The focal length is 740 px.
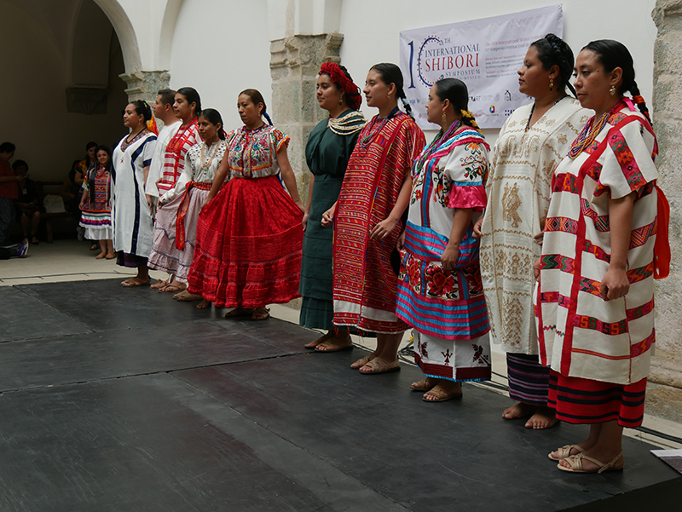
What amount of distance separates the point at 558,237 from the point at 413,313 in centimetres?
98

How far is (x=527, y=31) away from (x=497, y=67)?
0.31m

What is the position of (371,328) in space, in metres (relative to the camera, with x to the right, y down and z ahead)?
(0.15, 0.37, 3.77)

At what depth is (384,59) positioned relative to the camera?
5.61m

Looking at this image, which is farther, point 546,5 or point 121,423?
point 546,5

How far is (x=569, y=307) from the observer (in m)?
2.49

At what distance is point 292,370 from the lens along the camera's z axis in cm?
388

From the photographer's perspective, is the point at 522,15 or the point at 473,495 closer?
the point at 473,495

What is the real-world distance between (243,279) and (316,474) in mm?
2644

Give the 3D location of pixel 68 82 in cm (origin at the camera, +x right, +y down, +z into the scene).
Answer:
(-430, -275, 1169)

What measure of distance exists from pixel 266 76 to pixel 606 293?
5.05 m

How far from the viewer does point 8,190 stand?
31.6 ft

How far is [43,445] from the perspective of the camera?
2789mm

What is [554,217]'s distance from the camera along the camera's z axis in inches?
102

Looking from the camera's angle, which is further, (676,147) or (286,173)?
(286,173)

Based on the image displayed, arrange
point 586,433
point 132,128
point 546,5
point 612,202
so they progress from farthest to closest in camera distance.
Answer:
1. point 132,128
2. point 546,5
3. point 586,433
4. point 612,202

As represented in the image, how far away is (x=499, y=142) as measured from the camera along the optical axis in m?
3.00

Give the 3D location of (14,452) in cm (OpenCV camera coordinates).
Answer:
(-120, 72, 271)

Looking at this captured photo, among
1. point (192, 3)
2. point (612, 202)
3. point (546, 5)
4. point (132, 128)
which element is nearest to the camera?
point (612, 202)

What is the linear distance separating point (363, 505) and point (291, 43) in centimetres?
460

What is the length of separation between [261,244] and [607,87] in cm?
294

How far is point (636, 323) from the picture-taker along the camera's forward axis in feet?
8.00

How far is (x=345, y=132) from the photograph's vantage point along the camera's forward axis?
3.96m
